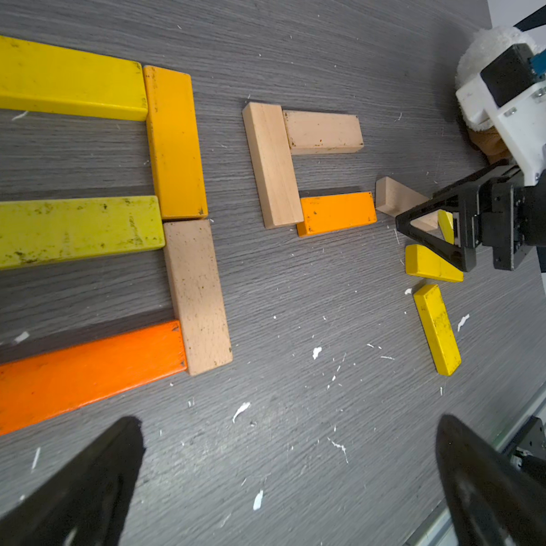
1. Give the horizontal offset in the image from the fingertips to the orange plank at column 37, row 387.
Options: left: 11.7 cm | right: 11.7 cm
left: 11.7 cm
2. Which way is the short tan plank at column 189, row 251, left or right of the gripper jaws?
Options: left | right
left
3. How far away along the pointing direction is the short tan plank at column 189, row 251 from the gripper fingertips?
Options: 11.3 cm | 5.8 cm | 3.0 cm | 1.5 cm
11.3 cm
4. How far does the hand need to go straight ahead to be even with the orange plank at column 37, row 387?
Options: 2.5 cm | 4.3 cm
4.3 cm
